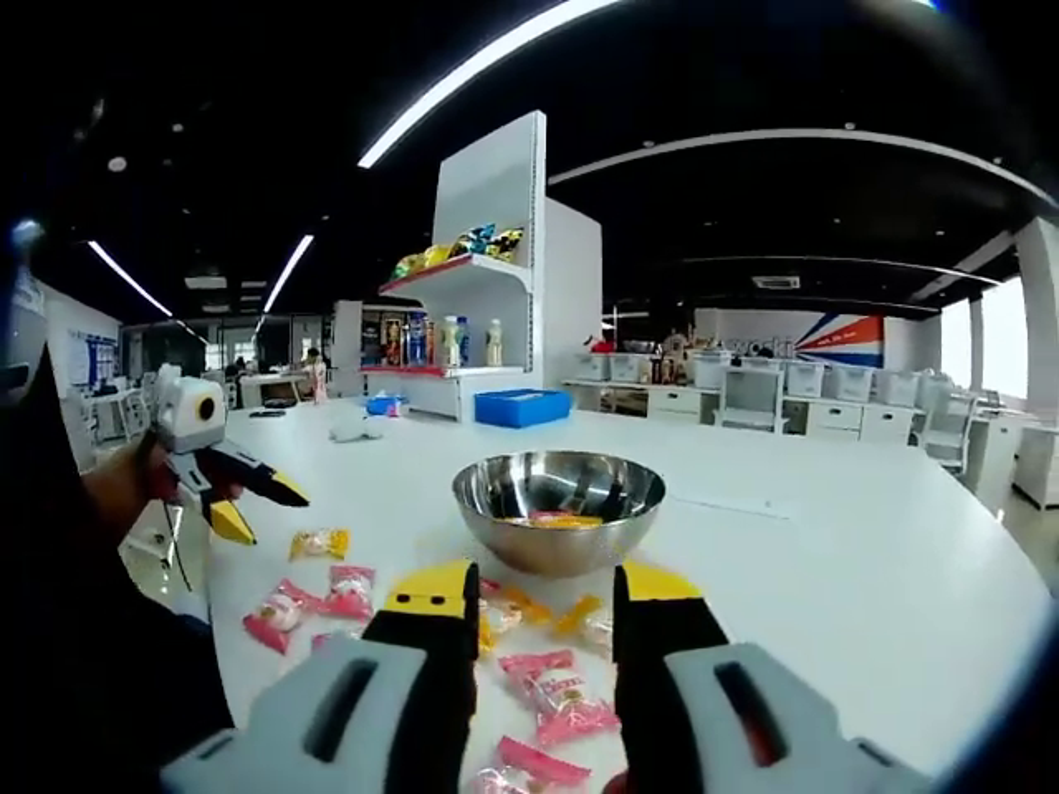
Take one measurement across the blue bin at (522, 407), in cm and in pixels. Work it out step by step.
True size ≈ 32.2 cm
Edge pixels: (473, 412), (571, 404)
Size in the image = √((571 - 473)² + (412 - 404)²) = 98 px
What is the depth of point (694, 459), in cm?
67.3
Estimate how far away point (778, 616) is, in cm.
20.2
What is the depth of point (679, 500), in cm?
47.7
